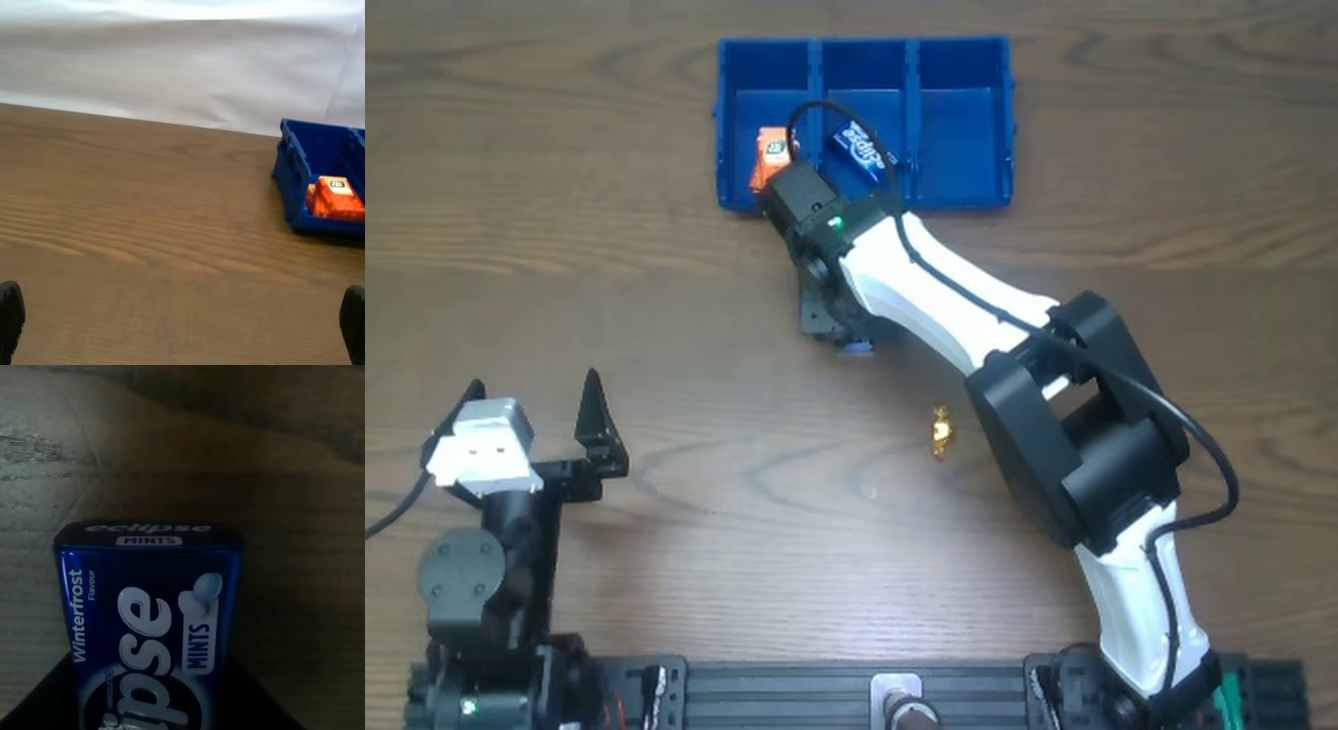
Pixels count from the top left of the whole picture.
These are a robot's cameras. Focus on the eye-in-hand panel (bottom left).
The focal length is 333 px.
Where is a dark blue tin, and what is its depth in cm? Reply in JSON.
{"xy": [149, 631], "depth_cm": 6.5}
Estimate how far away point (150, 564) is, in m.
0.063
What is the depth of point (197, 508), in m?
0.084
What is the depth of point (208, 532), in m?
0.071
